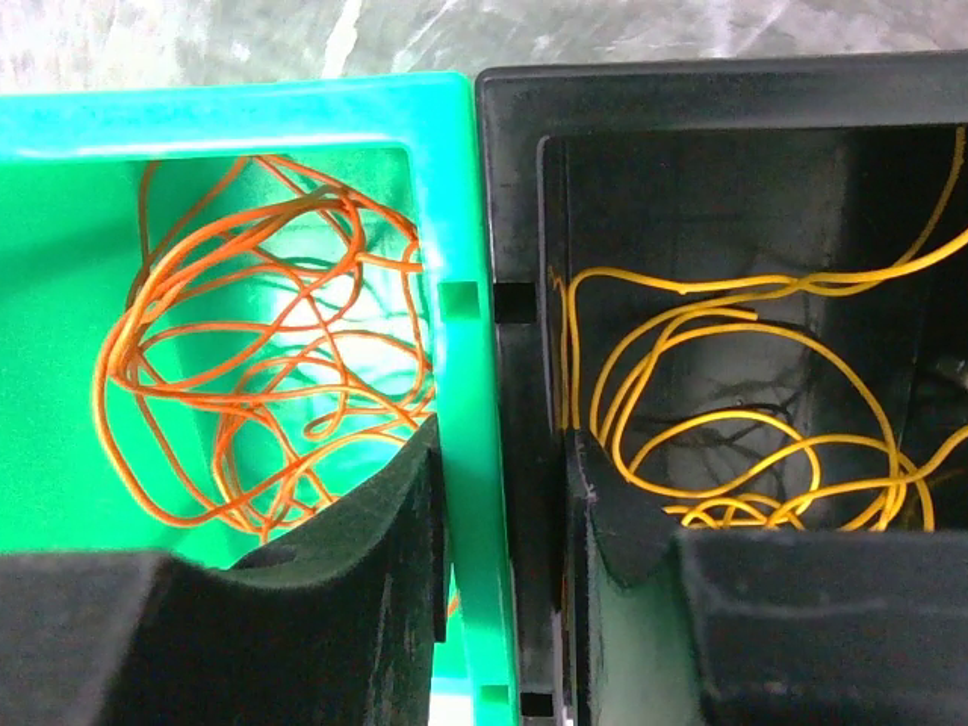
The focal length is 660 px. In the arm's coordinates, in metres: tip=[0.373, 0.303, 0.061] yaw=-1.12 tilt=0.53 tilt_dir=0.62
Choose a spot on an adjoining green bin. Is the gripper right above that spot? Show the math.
Adjoining green bin: at (24, 328)
Going straight down, the gripper lands at: (517, 442)
Error right in the picture: about -0.113 m
Error up in the picture: about 0.024 m
Picture right, in the arm's axes = (cos(yaw), sin(yaw)) = (cos(-1.12), sin(-1.12)) = (0.436, -0.900)
Picture up, in the arm's axes = (-sin(yaw), cos(yaw)) = (0.900, 0.436)
Move = error right * picture right + error up * picture up = -0.113 * (0.436, -0.900) + 0.024 * (0.900, 0.436) = (-0.028, 0.112) m
Goal = tip + move = (0.373, 0.303) + (-0.028, 0.112) = (0.345, 0.415) m
Length of the move = sqrt((-0.028)^2 + 0.112^2) = 0.115 m
Lined up (within 0.02 m)? 0.115 >= 0.02, so no
